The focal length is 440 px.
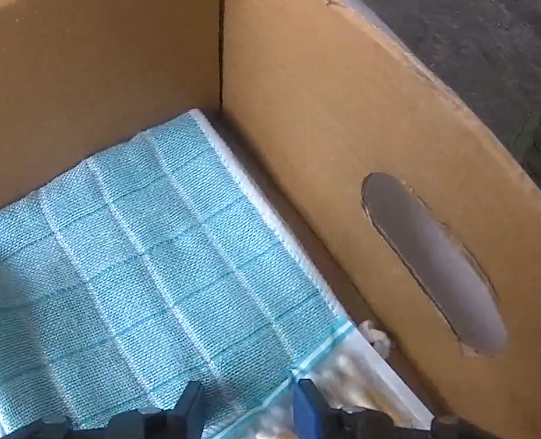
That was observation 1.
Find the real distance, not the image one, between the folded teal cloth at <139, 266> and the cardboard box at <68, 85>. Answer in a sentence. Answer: The Euclidean distance from the folded teal cloth at <139, 266> to the cardboard box at <68, 85> measures 8.5 cm.
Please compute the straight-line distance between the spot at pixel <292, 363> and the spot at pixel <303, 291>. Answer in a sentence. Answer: A straight line from the spot at pixel <292, 363> to the spot at pixel <303, 291> would be 3.1 cm long.
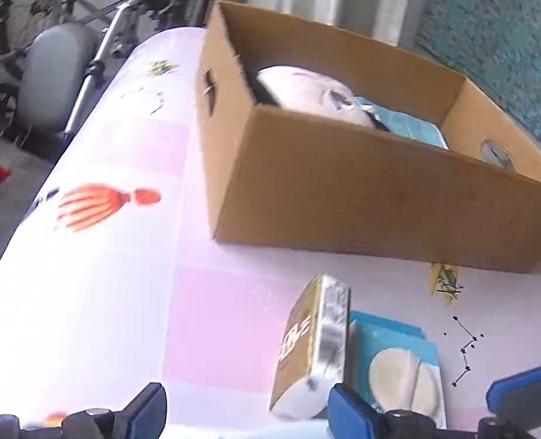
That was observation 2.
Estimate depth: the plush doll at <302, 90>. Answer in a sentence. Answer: From the lens, the plush doll at <302, 90> is about 35.0 cm away.
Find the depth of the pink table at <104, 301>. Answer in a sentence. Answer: The camera sees the pink table at <104, 301> at a depth of 27.7 cm.
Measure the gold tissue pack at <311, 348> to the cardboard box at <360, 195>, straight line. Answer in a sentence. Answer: From the gold tissue pack at <311, 348> to the cardboard box at <360, 195> it is 16.0 cm.
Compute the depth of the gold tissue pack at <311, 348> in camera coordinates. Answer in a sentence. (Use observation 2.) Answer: Seen from the camera, the gold tissue pack at <311, 348> lies at a depth of 23.2 cm.
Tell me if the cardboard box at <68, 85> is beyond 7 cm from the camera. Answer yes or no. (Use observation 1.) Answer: Yes
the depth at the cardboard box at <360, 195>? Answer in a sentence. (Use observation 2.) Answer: The cardboard box at <360, 195> lies at roughly 35.2 cm from the camera.
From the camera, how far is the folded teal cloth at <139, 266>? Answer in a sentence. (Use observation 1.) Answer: The depth of the folded teal cloth at <139, 266> is 17.8 cm.
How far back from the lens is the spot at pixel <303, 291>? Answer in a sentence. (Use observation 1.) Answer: Looking through the camera, the spot at pixel <303, 291> is about 18.1 cm away.
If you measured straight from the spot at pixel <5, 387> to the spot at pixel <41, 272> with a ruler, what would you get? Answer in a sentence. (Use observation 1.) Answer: The estimated distance from the spot at pixel <41, 272> to the spot at pixel <5, 387> is 5.5 cm.
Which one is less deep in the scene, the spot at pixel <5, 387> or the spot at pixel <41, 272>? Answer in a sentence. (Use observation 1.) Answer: Weighing the spot at pixel <5, 387> against the spot at pixel <41, 272> for camera distance, the nearer is the spot at pixel <5, 387>.
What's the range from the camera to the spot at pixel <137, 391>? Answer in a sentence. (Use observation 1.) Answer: The camera sees the spot at pixel <137, 391> at a depth of 15.5 cm.
